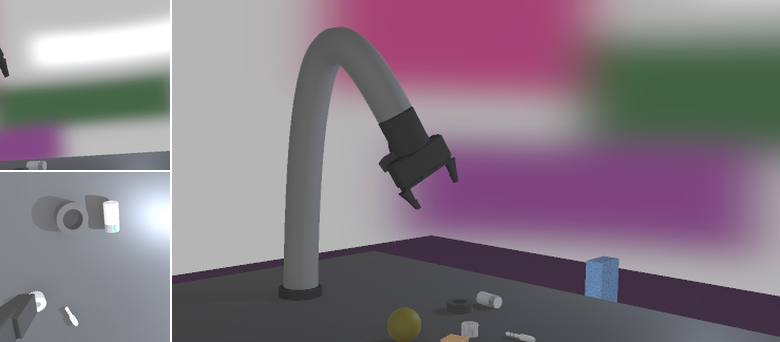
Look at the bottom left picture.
Q1. how much further forward from the gripper tips to the roll of tape
In cm, please.
A1. 22.4 centimetres

Q2. fingertips to the battery, full move in tool frame pls
In cm, please.
A2. 0.4 centimetres left, 0.9 centimetres up, 23.7 centimetres forward

Q3. Could you tell me how far to the left or right the roll of tape is from the fingers? In cm, please.
A3. 5.6 centimetres left

Q4. Tell me the sideways offset of the gear relative to the end effector. In cm, please.
A4. 12.3 centimetres left

Q5. After a 30 centimetres push forward along its pointing axis, is the end effector still shy of the gear? Answer yes or no.
A5. no

Q6. how far to strafe and how far to raise or lower to aim at the plug
In cm, please.
A6. 8.3 centimetres left, 19.2 centimetres down

